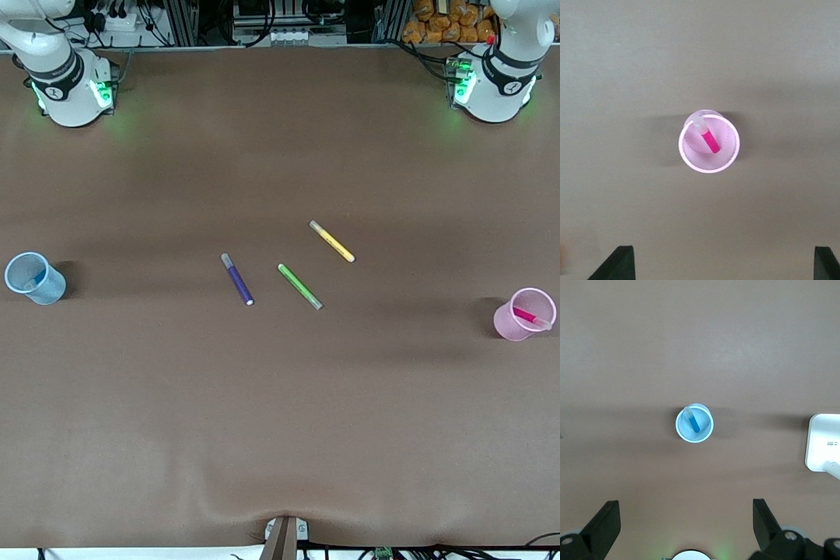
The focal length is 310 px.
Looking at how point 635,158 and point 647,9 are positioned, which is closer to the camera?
point 647,9

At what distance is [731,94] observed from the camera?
1.783ft

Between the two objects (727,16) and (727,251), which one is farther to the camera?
(727,251)

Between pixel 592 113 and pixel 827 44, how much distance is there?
428 millimetres

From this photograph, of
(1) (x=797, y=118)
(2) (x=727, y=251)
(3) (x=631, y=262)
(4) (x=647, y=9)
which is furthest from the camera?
(2) (x=727, y=251)

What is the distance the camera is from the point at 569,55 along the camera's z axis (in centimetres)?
52.5

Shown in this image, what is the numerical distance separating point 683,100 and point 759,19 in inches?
7.53

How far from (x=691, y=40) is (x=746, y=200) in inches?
12.20

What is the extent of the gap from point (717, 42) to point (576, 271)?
0.498 metres

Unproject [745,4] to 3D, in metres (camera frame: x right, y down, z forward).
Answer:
(0.077, -0.228, 0.513)

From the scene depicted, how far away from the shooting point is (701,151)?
1.830 ft

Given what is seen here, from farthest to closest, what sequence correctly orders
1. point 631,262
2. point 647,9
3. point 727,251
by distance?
point 727,251
point 647,9
point 631,262

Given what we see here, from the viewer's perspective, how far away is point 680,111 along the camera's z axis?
1.796ft

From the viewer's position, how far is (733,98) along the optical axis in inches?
21.46

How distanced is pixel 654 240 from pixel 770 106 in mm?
336

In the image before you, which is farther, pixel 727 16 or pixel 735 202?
pixel 735 202

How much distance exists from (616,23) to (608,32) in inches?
0.78

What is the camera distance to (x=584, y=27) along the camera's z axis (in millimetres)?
516

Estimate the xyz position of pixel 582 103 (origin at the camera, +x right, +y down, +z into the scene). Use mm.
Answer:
(-193, -61, 541)

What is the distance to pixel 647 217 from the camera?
58.8cm

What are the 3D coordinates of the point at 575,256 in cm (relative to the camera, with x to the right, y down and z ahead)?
(-23.0, 21.9, 60.0)

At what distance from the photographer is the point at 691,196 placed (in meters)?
0.582

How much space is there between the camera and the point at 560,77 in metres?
0.532
